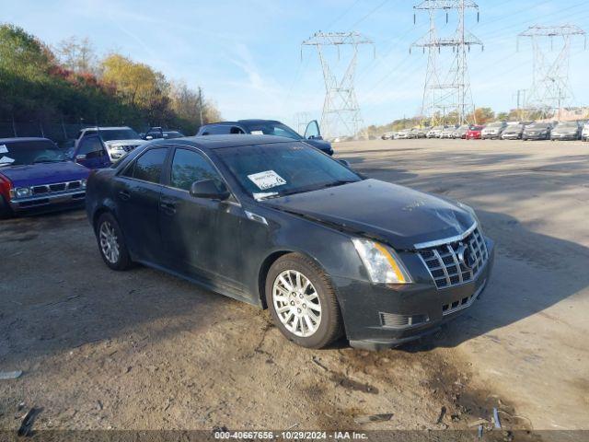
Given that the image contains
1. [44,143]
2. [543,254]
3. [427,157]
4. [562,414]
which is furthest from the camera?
[427,157]

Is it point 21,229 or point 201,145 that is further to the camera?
point 21,229

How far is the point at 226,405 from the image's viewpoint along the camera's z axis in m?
3.19

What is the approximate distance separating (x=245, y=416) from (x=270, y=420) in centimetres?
16

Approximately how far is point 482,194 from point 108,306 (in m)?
8.22

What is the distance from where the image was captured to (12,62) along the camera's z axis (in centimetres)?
3416

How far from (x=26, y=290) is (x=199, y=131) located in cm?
909

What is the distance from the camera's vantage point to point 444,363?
11.9ft

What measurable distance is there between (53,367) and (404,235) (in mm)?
2790

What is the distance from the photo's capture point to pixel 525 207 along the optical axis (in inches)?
353

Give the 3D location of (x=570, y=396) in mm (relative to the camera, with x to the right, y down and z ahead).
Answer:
(1777, 1130, 3180)

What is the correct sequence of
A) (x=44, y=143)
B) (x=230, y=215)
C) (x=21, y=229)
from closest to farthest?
1. (x=230, y=215)
2. (x=21, y=229)
3. (x=44, y=143)

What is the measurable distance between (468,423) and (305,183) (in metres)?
2.54

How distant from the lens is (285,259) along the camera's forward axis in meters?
3.85

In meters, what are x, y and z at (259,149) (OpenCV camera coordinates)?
(-0.35, -0.72, 5.00)

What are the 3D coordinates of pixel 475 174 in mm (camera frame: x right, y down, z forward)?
(5227, -1343, 14258)

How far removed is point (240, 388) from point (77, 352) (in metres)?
1.46

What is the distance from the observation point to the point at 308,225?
378cm

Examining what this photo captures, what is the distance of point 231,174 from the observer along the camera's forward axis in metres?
4.53

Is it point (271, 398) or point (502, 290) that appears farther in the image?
point (502, 290)

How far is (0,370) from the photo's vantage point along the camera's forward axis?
3674mm

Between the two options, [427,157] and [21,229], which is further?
[427,157]

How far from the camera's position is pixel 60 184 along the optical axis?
9758 mm
